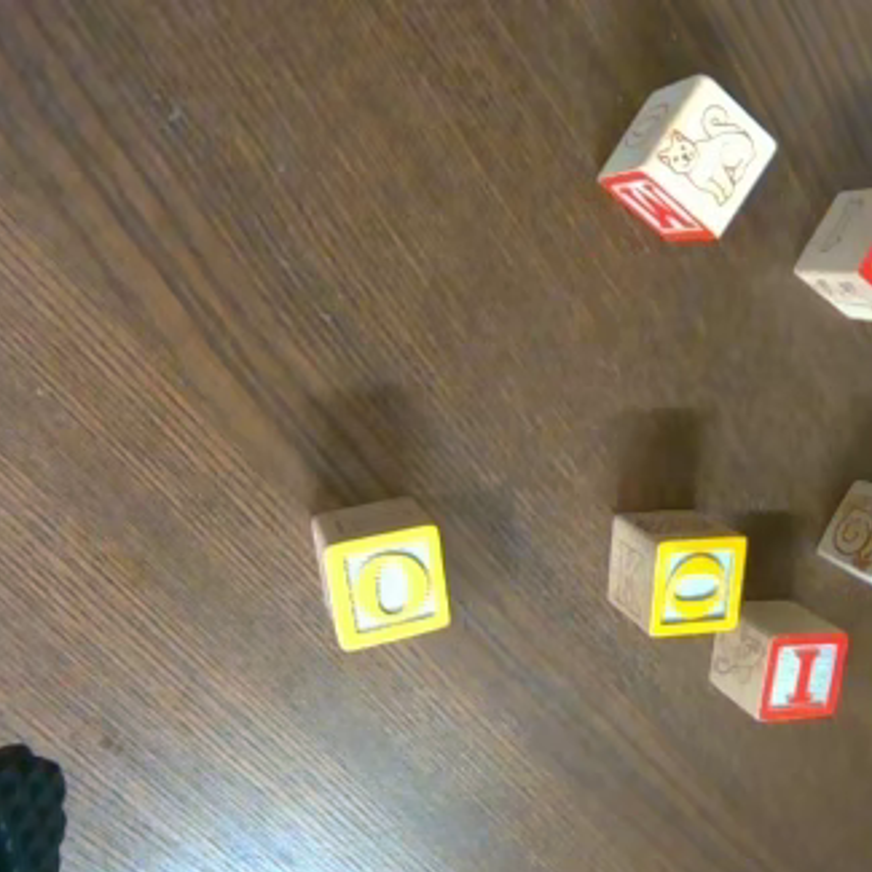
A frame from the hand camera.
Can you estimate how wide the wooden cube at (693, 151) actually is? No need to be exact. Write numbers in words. Four centimetres.
